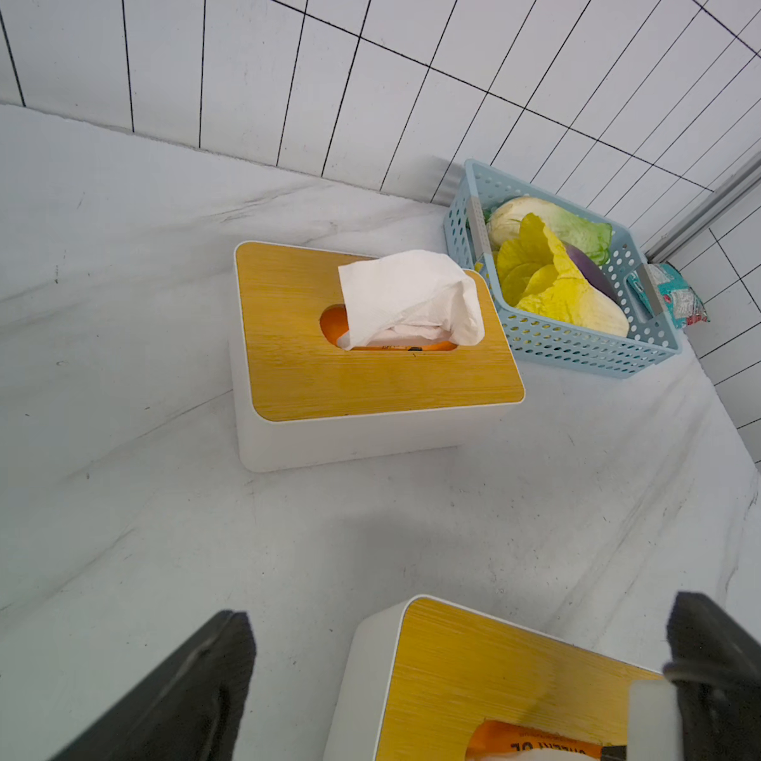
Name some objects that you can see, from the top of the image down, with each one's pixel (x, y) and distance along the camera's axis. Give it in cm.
green cabbage: [594, 240]; 54.8 cm
yellow leafy vegetable: [535, 271]; 44.9 cm
teal plastic packet: [685, 308]; 73.6 cm
blue plastic basket: [652, 339]; 57.3 cm
tissue box: [300, 399]; 25.9 cm
tissue box: [422, 674]; 22.2 cm

